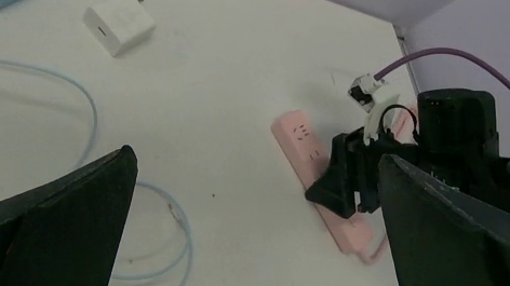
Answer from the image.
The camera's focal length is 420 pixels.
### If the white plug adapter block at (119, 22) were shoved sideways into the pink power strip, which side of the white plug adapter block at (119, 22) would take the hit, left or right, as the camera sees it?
right

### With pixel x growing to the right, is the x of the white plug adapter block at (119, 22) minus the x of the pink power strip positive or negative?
negative

